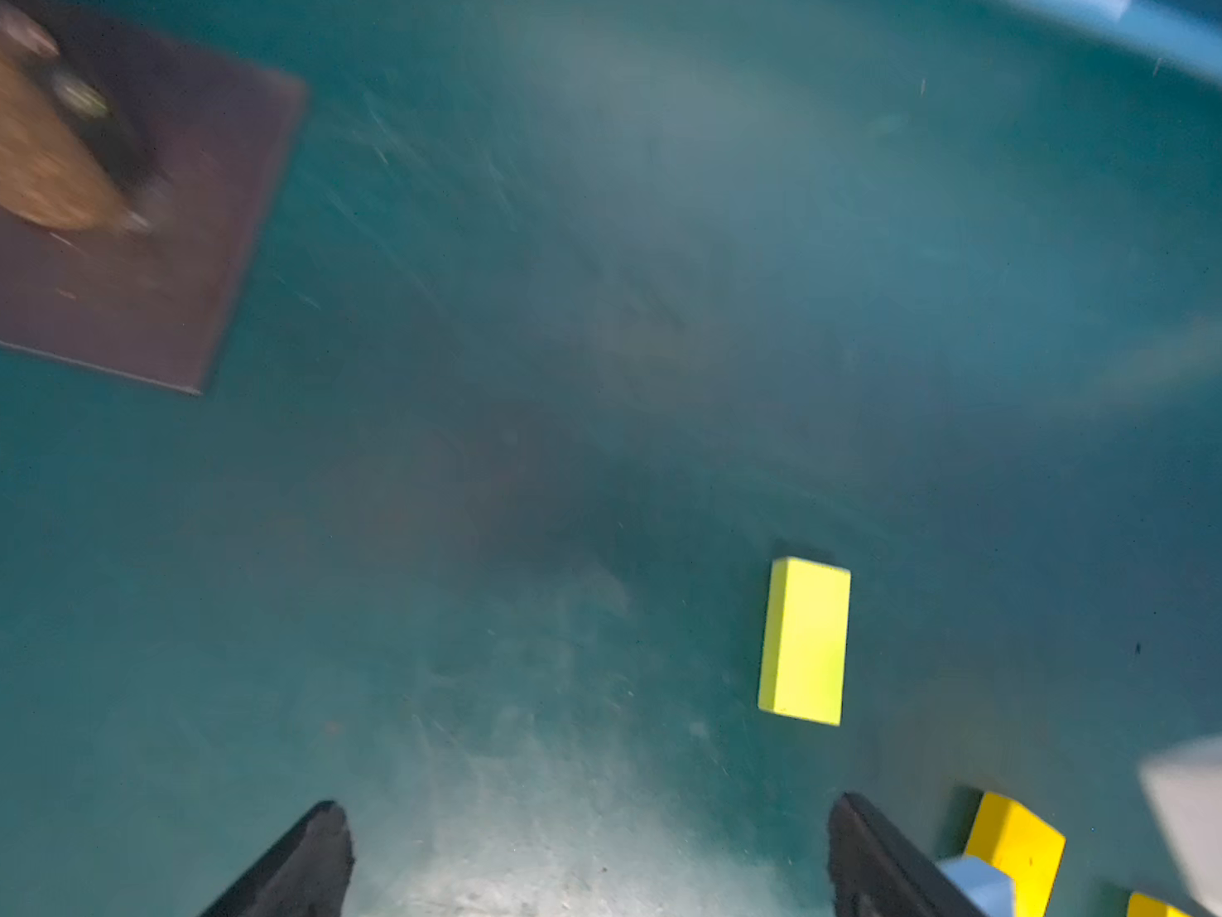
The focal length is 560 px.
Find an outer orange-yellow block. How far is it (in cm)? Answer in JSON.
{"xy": [809, 591], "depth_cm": 22.8}
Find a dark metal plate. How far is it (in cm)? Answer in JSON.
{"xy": [113, 301], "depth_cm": 21.2}
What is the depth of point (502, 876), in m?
0.20
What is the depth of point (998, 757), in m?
0.25
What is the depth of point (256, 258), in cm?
22.6
